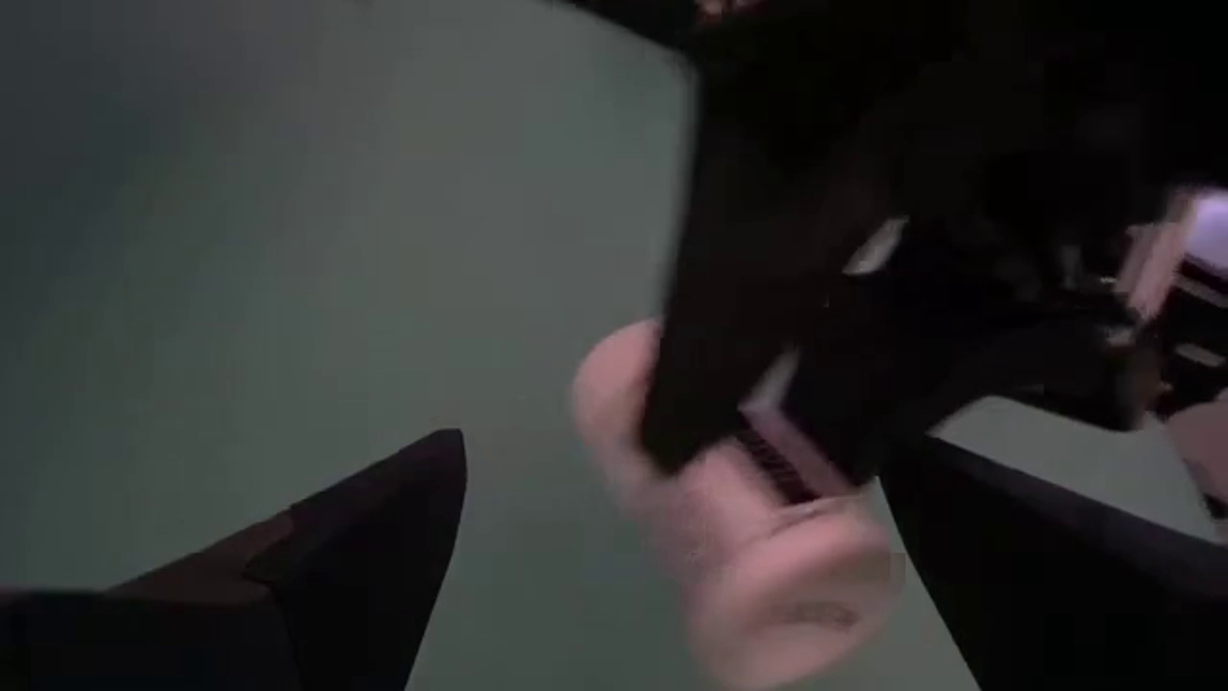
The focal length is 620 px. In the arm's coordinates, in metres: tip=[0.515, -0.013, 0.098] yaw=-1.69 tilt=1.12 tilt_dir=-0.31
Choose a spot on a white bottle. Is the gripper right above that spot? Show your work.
White bottle: pixel (787, 569)
Going straight down, the gripper lands at: (676, 460)
Gap right in the image ~ 0.013 m
Gap up in the image ~ -0.022 m
Image right, in the arm's axes = (cos(yaw), sin(yaw)) = (cos(-1.69), sin(-1.69)) = (-0.119, -0.993)
Image up, in the arm's axes = (-sin(yaw), cos(yaw)) = (0.993, -0.119)
Move = gap right * image right + gap up * image up = 0.013 * (-0.119, -0.993) + (-0.022) * (0.993, -0.119) = (-0.023, -0.010) m
Goal = tip + move = (0.515, -0.013) + (-0.023, -0.010) = (0.492, -0.023) m
Length of the move = sqrt((-0.023)**2 + (-0.010)**2) = 0.025 m
Lined up (within 0.02 m)? 0.025 >= 0.02, so no
